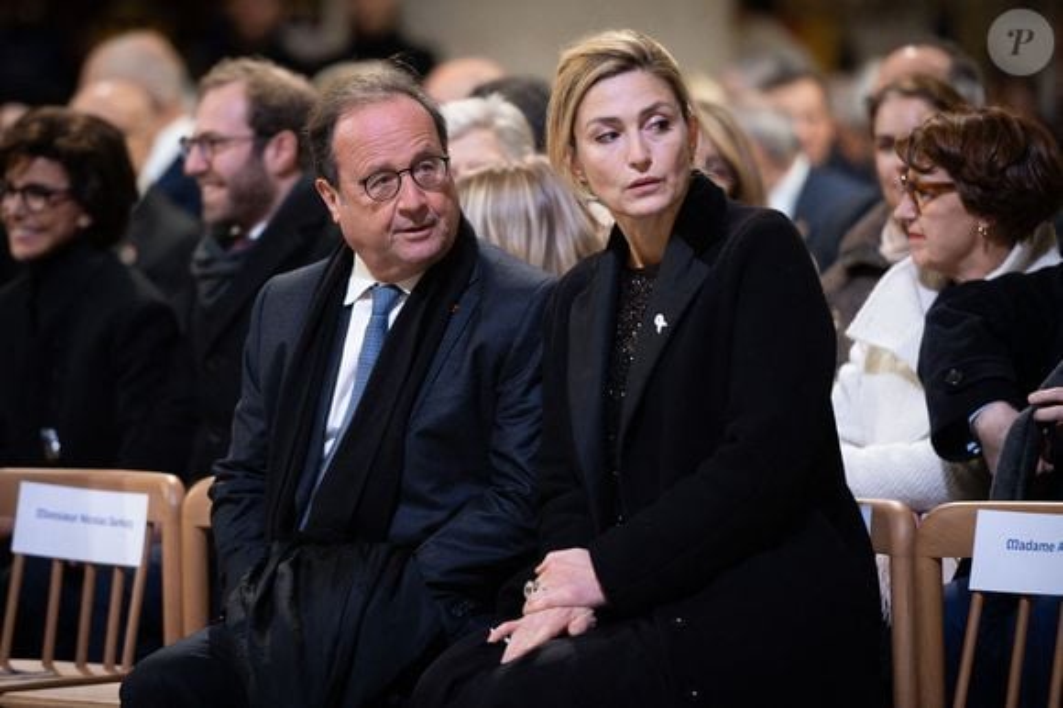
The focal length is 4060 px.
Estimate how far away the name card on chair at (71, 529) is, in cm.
944.5
